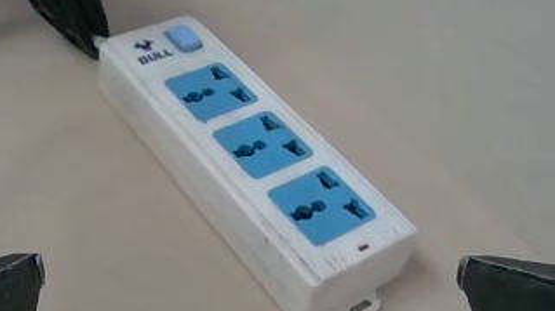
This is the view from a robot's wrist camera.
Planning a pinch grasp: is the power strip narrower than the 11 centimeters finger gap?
yes
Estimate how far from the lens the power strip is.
28.3 centimeters
